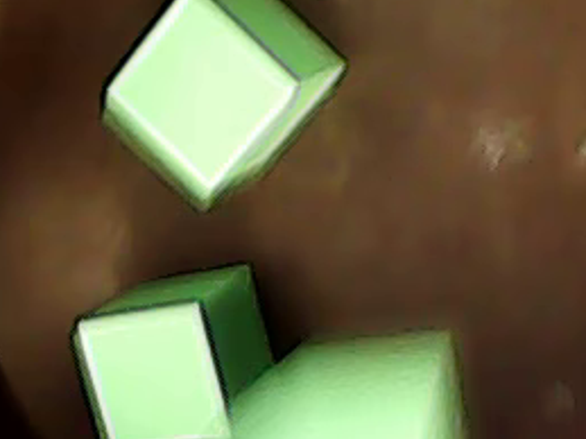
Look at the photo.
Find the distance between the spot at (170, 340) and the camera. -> 0.172 metres.
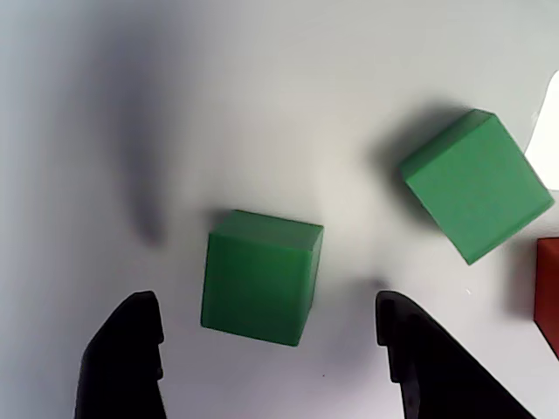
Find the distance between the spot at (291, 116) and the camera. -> 0.101 metres.
